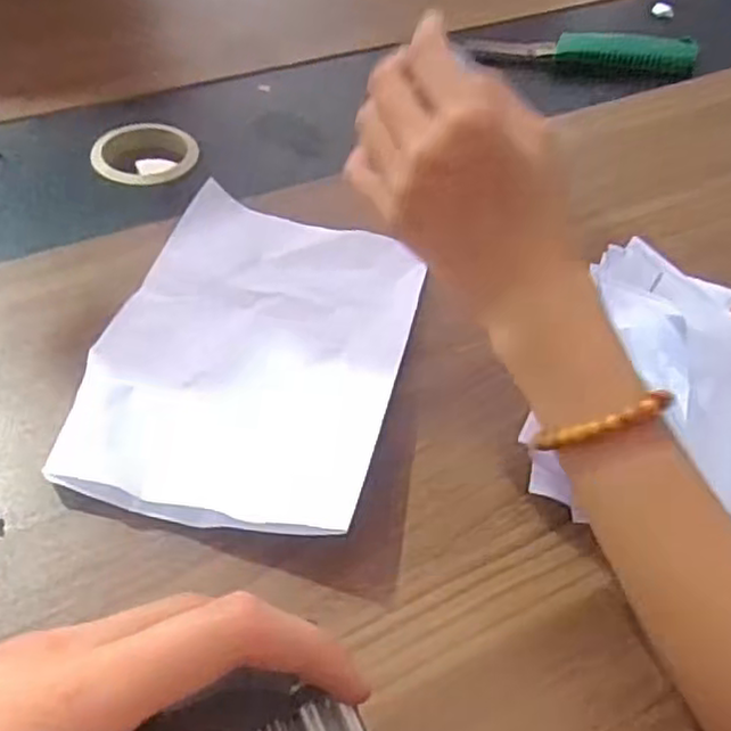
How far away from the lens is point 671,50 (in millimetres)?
698

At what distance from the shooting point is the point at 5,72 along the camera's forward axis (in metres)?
0.613

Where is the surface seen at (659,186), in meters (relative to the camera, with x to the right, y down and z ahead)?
(0.216, -0.132, 0.572)

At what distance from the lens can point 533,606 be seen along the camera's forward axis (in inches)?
13.01

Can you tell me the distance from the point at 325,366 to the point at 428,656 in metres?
0.151

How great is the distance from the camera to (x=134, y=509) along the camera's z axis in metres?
0.345

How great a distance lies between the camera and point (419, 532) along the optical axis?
353mm

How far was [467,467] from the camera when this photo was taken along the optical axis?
37.7 centimetres

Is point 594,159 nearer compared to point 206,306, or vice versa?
point 206,306

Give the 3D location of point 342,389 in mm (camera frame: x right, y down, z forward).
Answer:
(-12, 12, 385)

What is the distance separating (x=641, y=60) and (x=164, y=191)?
44.2cm

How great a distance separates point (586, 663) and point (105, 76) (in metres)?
0.551

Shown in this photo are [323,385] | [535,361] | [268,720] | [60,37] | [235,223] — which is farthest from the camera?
[60,37]

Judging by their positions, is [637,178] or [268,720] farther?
[637,178]

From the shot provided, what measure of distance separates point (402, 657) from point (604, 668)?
3.22 inches

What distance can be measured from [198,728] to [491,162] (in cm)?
21.2

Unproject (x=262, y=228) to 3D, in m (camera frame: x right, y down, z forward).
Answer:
(-0.062, -0.082, 0.468)

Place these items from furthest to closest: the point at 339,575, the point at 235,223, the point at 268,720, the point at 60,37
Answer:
the point at 60,37, the point at 235,223, the point at 339,575, the point at 268,720

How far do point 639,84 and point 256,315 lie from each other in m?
0.452

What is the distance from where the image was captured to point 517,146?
0.956 feet

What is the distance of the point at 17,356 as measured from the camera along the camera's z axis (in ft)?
1.317

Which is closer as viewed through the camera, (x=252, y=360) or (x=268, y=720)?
(x=268, y=720)

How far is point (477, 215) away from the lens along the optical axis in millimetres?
293
